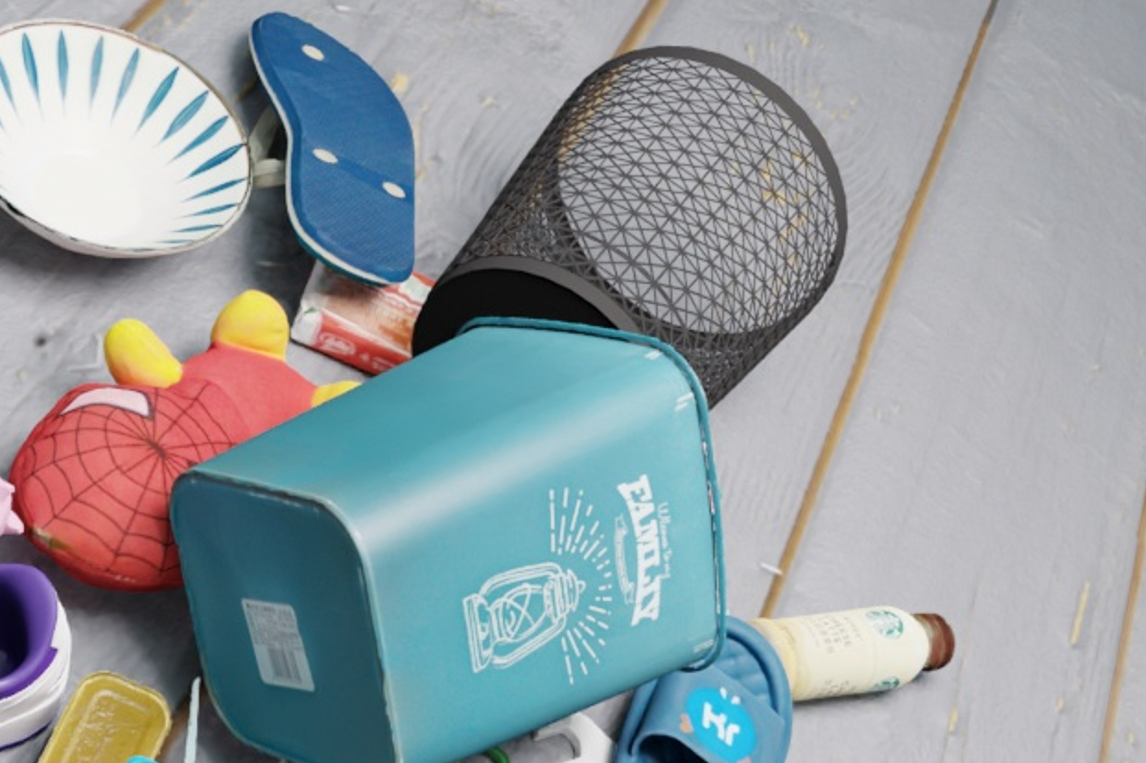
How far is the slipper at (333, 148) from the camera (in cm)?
110.8
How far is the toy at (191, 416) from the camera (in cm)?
92.3
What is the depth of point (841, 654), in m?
1.08
